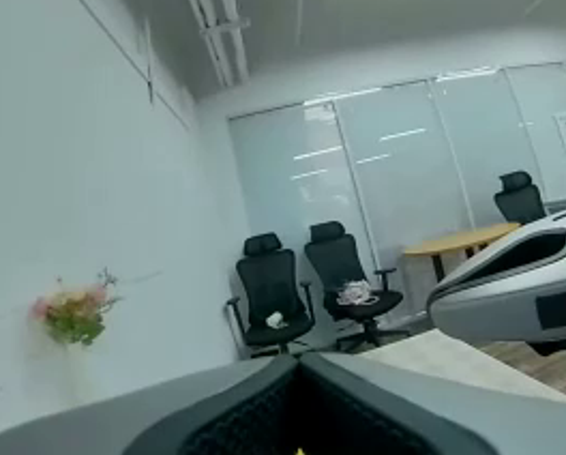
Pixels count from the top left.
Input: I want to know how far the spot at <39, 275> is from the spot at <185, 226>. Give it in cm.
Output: 125
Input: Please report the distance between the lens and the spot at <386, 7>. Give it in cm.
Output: 290
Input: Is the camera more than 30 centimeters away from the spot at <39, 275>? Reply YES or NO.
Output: YES.
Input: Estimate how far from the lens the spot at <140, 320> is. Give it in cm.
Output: 108
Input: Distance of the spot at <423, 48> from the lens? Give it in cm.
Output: 296
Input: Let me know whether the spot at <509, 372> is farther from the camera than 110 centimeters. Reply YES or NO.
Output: NO.
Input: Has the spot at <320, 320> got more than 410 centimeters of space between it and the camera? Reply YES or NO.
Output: NO.
